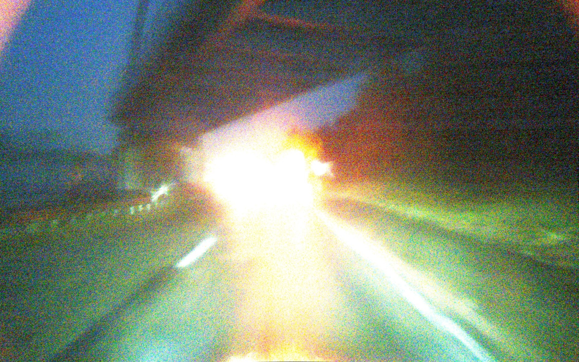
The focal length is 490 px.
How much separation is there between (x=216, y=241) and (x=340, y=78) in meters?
12.4

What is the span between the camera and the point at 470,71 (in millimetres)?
22034

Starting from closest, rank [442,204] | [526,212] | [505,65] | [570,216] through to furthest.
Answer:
[570,216], [526,212], [442,204], [505,65]

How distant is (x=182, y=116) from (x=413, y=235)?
82.3 feet

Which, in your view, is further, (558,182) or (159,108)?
(159,108)

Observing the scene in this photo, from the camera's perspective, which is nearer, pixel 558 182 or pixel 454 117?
pixel 558 182

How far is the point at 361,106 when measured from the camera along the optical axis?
37358mm

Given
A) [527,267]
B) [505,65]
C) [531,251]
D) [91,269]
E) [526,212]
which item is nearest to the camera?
[527,267]

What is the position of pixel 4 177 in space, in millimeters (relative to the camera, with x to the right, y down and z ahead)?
(-29194, -37, 48962)

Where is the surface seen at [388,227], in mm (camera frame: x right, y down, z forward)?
(2546, 1258, 13101)

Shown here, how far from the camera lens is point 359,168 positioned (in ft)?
178

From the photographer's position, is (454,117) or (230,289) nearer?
(230,289)

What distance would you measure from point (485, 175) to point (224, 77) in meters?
12.9

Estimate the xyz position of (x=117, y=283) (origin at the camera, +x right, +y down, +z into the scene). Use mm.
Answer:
(-2538, 1446, 6995)

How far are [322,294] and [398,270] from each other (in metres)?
1.99

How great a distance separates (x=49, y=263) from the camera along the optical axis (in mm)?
8826

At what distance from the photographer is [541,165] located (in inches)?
678

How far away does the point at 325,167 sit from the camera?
2176 inches

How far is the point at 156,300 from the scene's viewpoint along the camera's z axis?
6.16 meters

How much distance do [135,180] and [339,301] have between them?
1347 inches

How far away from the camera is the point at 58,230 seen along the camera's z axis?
43.4ft

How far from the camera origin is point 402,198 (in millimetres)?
25411

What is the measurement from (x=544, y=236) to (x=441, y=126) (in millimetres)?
17983
